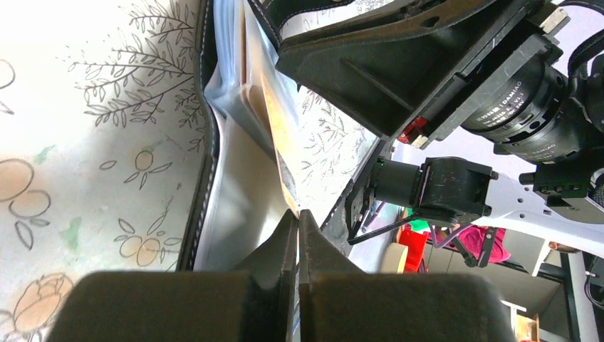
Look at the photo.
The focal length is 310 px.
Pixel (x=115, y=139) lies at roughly 11.3 cm from the camera.
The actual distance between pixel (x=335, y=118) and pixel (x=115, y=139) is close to 22.0 cm.
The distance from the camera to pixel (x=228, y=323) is 3.0 cm.
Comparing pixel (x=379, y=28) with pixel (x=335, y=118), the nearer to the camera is pixel (x=379, y=28).
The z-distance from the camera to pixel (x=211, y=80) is 13.5 cm.
